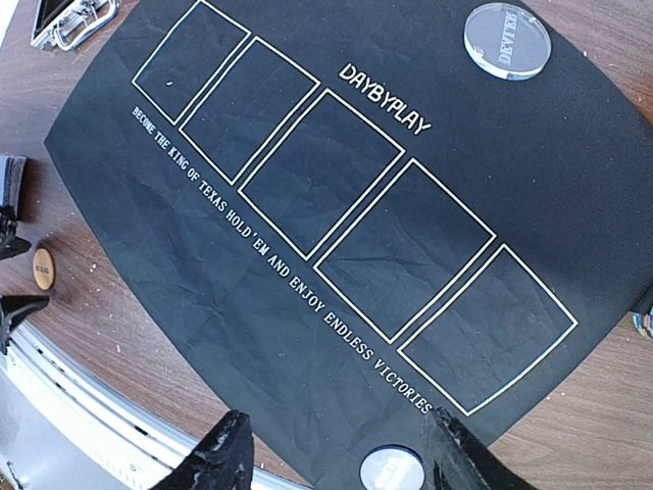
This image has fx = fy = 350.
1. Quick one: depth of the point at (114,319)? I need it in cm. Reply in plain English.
Roughly 28.3 centimeters.
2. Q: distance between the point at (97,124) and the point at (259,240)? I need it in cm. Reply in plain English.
Somewhere around 20.5 centimeters.
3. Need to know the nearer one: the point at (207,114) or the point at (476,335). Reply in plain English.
The point at (476,335) is closer.
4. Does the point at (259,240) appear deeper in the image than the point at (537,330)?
Yes
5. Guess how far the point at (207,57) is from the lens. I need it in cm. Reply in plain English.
Depth: 23.9 centimeters.
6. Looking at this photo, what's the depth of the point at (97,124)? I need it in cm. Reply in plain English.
Roughly 26.2 centimeters from the viewpoint.
